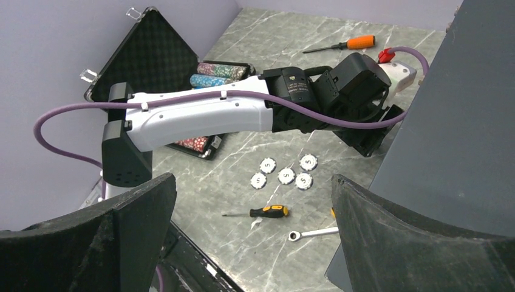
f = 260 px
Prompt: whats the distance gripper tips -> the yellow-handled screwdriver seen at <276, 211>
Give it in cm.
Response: 40

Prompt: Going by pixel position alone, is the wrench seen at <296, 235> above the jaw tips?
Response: no

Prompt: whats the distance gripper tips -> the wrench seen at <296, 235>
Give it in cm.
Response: 41

